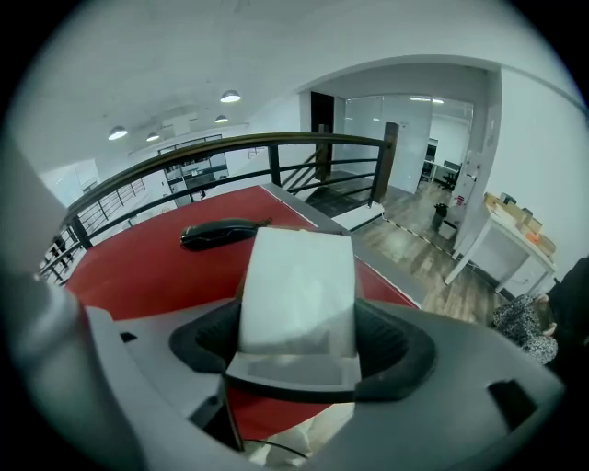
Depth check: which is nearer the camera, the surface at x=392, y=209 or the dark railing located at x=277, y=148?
the dark railing located at x=277, y=148
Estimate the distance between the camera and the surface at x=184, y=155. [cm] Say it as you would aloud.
fifty-three centimetres
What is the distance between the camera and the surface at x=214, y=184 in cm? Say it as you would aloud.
seventy-five centimetres
